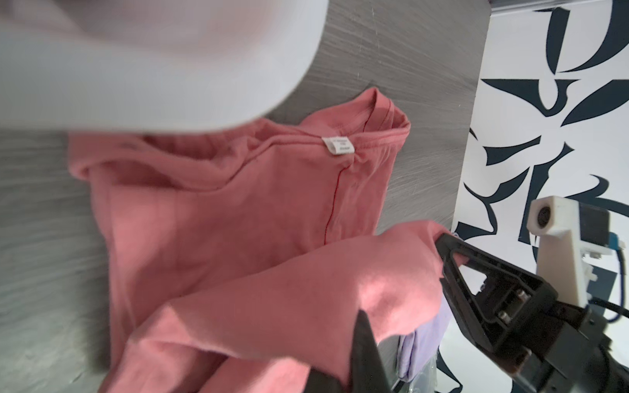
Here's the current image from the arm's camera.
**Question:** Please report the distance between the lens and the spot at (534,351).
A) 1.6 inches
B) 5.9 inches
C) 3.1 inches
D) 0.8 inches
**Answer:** B) 5.9 inches

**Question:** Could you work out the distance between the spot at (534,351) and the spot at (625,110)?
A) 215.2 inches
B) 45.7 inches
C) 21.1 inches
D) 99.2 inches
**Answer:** C) 21.1 inches

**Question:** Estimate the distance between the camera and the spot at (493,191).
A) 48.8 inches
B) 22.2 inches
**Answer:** B) 22.2 inches

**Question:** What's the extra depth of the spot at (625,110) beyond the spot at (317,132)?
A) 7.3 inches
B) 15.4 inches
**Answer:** A) 7.3 inches

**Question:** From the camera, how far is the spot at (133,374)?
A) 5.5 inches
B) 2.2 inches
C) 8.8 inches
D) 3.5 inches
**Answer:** A) 5.5 inches

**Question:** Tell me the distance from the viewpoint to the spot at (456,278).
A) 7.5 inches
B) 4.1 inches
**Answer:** A) 7.5 inches

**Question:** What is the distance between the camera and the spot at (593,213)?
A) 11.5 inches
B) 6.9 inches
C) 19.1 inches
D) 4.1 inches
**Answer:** B) 6.9 inches

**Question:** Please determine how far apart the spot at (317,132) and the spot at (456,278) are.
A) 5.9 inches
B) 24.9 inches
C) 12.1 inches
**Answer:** A) 5.9 inches

